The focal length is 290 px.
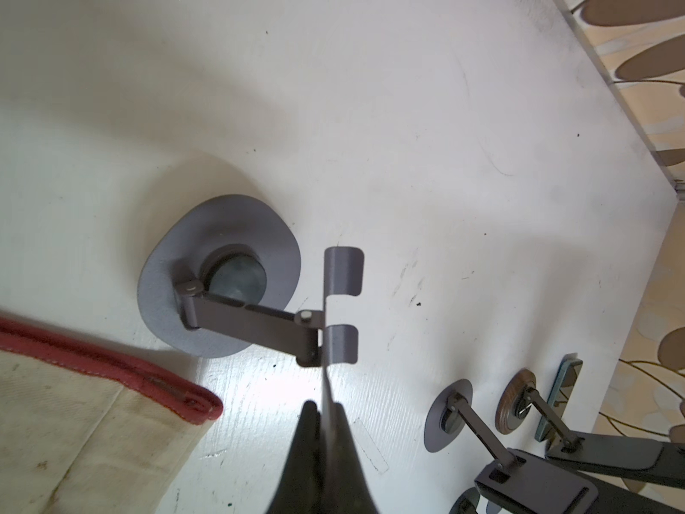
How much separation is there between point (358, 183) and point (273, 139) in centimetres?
6.6

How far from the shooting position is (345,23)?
0.565ft

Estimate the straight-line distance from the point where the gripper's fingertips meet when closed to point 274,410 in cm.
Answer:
12.9

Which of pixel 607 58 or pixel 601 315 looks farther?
pixel 601 315

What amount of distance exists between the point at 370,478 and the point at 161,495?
0.663 feet

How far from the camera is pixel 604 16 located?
0.332 metres

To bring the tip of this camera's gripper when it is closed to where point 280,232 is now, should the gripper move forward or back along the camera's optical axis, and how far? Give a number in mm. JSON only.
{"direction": "forward", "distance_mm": 74}

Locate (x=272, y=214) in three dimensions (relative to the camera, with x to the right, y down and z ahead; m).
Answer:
(-0.040, -0.023, 0.162)

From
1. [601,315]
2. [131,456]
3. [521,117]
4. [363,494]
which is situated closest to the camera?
[363,494]

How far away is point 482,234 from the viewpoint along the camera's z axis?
30.0 cm

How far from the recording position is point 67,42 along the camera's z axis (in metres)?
0.108

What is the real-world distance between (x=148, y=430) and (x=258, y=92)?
17.6cm

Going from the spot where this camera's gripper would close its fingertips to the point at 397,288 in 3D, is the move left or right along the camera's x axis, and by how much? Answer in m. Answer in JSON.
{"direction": "right", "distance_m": 0.052}

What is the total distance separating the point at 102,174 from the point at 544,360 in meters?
0.591

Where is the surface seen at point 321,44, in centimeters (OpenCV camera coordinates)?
(-1.3, -11.6, 16.7)

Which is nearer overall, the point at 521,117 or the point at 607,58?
the point at 521,117

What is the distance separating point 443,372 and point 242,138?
0.292 metres

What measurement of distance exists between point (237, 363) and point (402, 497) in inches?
11.01

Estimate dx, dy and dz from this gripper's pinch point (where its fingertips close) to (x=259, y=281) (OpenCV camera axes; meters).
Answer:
(-0.041, -0.038, 0.067)

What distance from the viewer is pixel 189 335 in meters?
0.153

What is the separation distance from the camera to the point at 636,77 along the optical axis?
408 millimetres

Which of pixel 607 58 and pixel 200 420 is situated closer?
pixel 200 420

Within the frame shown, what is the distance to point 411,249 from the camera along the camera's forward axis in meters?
0.246

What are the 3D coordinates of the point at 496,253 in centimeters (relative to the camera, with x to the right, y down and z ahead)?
(16.8, -0.3, 32.5)

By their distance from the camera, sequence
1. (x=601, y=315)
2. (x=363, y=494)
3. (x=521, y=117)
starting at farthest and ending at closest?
(x=601, y=315) > (x=521, y=117) > (x=363, y=494)

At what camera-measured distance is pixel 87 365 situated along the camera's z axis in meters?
0.126

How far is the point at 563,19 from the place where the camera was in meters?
0.296
